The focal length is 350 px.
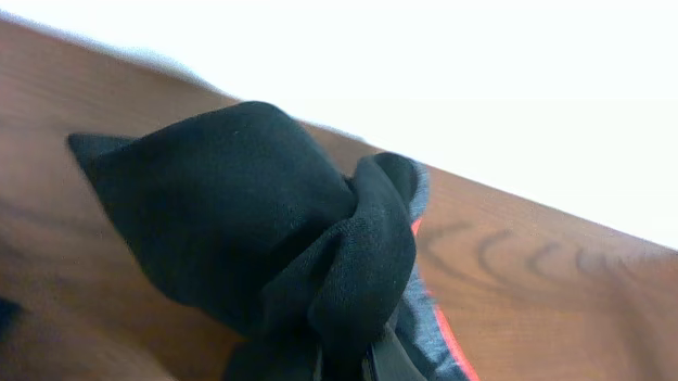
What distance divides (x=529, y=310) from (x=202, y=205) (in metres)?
0.413

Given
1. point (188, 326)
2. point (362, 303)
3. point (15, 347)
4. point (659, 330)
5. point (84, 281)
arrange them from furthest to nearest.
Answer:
point (659, 330), point (188, 326), point (84, 281), point (15, 347), point (362, 303)

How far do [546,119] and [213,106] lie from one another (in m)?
0.304

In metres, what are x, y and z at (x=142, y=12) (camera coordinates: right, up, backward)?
(-0.127, 0.115, -0.226)

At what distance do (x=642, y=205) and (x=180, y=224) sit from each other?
0.645 metres

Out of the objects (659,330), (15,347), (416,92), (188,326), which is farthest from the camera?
(659,330)

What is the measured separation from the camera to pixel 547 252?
1.664 feet

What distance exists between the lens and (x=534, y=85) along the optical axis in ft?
0.952

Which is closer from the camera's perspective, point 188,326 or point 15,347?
point 15,347

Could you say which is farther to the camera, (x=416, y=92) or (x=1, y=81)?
(x=416, y=92)

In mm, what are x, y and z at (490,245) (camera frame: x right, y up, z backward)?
(188, -69, -435)

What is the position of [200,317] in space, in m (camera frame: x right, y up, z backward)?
(-0.089, -0.082, -0.226)

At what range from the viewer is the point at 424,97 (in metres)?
0.301

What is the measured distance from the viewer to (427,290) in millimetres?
346

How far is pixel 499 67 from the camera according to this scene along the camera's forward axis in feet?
0.894

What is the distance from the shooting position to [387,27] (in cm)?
23.9

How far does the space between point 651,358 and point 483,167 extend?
47.4 centimetres

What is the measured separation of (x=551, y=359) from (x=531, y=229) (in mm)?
173

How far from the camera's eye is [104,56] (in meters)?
0.258

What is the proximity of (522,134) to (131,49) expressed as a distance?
350mm

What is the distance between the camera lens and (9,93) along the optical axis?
21.6 cm

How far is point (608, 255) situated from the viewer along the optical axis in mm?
625

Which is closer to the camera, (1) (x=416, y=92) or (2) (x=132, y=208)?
(2) (x=132, y=208)
